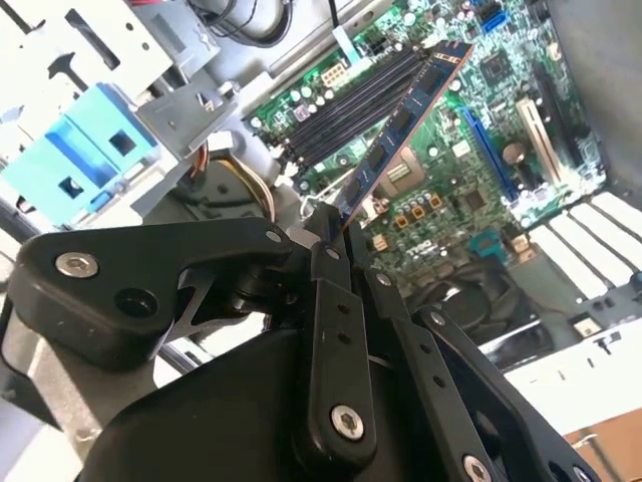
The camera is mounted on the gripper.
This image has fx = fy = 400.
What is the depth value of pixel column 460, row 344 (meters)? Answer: 0.106 meters.
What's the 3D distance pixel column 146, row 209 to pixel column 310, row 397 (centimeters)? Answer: 21.7 centimeters.
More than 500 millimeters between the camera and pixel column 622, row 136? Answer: Nope.
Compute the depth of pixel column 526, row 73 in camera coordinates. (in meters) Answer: 0.325 meters.
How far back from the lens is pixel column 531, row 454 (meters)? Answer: 0.077 meters.
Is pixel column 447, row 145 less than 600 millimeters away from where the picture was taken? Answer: Yep.
